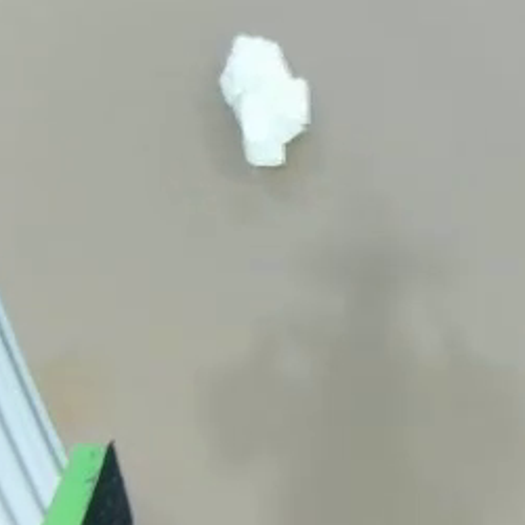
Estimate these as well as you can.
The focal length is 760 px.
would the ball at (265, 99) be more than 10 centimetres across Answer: nope
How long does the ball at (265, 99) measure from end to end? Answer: It measures roughly 6.9 centimetres.
